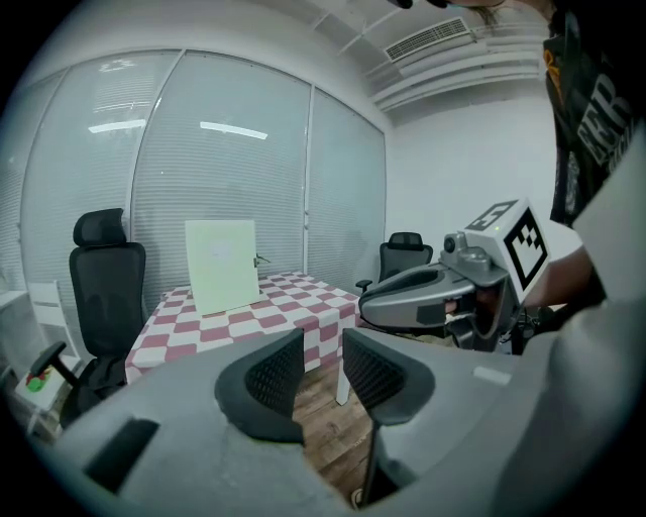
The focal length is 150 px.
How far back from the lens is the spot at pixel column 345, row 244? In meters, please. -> 1.390
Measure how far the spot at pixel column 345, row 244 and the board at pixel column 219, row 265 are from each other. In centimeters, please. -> 109.1
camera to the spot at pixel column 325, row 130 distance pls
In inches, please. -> 43.2
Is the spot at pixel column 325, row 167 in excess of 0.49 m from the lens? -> yep
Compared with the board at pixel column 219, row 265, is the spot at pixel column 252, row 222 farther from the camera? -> yep
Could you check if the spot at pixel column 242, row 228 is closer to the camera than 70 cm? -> yep
